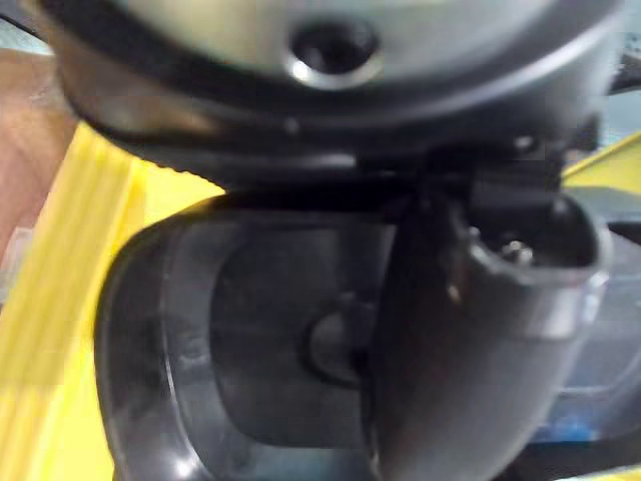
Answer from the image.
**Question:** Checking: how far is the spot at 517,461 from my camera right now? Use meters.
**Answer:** 0.127

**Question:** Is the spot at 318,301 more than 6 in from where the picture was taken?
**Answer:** No.

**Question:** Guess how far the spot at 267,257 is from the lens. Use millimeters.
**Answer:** 89

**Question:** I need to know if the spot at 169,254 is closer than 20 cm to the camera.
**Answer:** Yes.

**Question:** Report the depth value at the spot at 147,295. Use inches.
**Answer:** 3.7

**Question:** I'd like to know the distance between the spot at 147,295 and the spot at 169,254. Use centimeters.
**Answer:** 1.6

